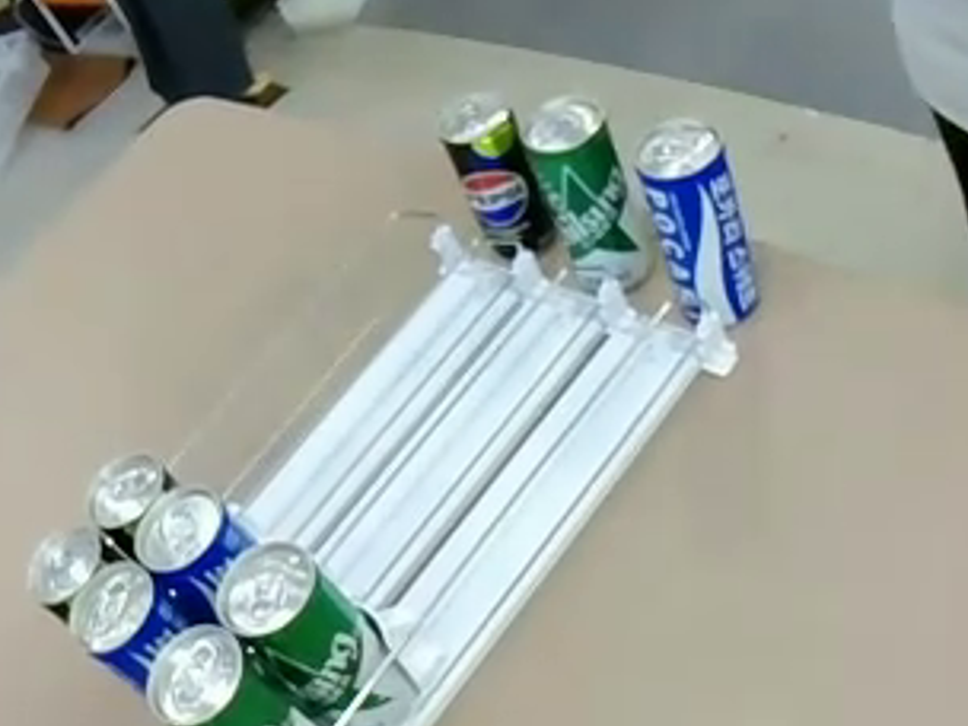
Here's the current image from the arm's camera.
<question>Counting the Pepsi can located at 476,128 and the green can located at 313,638, how many lie further left in the image than the green can located at 313,638: one or none? Return JSON.</question>
<answer>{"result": "none"}</answer>
<question>Working rightmost-first in the camera view, which should be grasped before the other, the Pepsi can located at 476,128 or the green can located at 313,638? Return JSON.</question>
<answer>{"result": "the Pepsi can"}</answer>
<question>Turn the image upside down: which of the Pepsi can located at 476,128 or the green can located at 313,638 would now appear higher? Return JSON.</question>
<answer>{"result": "the green can"}</answer>
